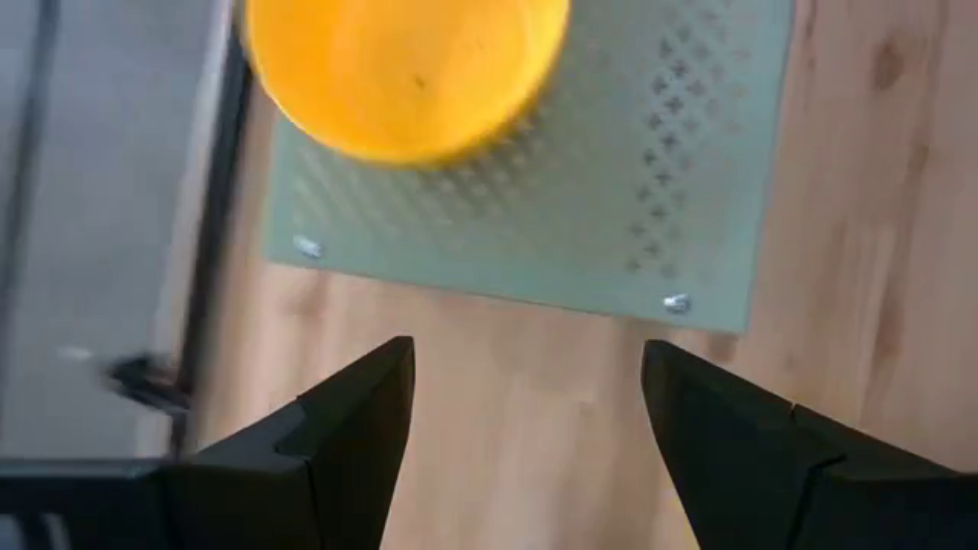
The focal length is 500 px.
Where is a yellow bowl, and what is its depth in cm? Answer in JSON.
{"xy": [401, 69], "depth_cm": 21.0}
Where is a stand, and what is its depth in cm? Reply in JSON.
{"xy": [613, 199], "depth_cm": 22.8}
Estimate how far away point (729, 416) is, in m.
0.075
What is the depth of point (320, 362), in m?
0.421
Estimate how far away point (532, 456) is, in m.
0.392
